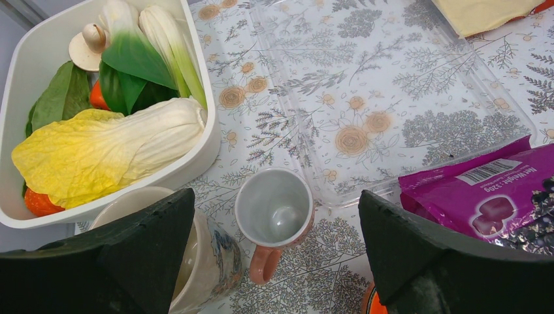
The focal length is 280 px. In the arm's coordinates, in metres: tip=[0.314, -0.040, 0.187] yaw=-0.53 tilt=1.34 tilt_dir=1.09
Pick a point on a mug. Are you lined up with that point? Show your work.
Mug: at (274, 203)
Spot straight below the gripper: (296, 231)
Offset right in the image ≈ -0.032 m
Offset up in the image ≈ 0.047 m
Image right, in the arm's axes = (cos(yaw), sin(yaw)) = (cos(-0.53), sin(-0.53)) = (0.863, -0.506)
Image up, in the arm's axes = (-sin(yaw), cos(yaw)) = (0.506, 0.863)
Move = offset right · image right + offset up · image up = -0.032 · (0.863, -0.506) + 0.047 · (0.506, 0.863) = (-0.004, 0.057) m
Goal = tip + move = (0.314, -0.040) + (-0.004, 0.057) = (0.310, 0.017) m
Length of the move = √((-0.004)² + 0.057²) = 0.057 m
Lined up (within 0.02 m)? 0.057 ≥ 0.02, so no
